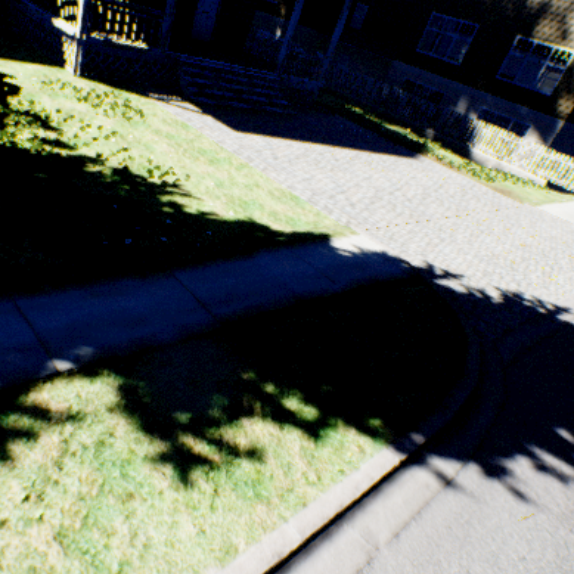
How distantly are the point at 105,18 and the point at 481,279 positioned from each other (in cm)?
1575

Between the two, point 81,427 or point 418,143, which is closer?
point 81,427

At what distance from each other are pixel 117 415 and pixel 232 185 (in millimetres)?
6223

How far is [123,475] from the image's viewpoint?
3220 millimetres

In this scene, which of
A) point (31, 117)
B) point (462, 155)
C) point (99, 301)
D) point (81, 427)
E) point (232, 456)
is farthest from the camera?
point (462, 155)

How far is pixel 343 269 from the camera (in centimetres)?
723

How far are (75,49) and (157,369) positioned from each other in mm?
11265

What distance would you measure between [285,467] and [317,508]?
38 cm

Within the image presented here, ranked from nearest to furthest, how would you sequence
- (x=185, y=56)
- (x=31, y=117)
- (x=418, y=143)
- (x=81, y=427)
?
(x=81, y=427), (x=31, y=117), (x=185, y=56), (x=418, y=143)

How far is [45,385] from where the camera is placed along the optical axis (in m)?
3.59

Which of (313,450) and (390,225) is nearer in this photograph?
(313,450)

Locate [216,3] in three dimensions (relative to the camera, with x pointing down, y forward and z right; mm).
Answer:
(-11862, 19182, -3008)

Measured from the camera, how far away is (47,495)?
293 cm

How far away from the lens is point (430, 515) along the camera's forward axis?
4.07m

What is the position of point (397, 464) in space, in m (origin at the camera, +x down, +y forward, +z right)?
(1.54, 4.29, 0.95)

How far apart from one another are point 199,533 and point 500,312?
647 centimetres

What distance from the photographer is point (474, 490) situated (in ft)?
14.7

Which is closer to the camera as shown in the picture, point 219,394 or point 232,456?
point 232,456

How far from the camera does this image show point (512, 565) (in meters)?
3.95

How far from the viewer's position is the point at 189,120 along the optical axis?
12023 mm

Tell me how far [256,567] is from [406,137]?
808 inches

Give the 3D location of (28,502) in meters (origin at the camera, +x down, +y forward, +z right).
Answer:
(1.34, 2.84, -1.61)

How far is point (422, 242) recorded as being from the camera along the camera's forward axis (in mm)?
9659
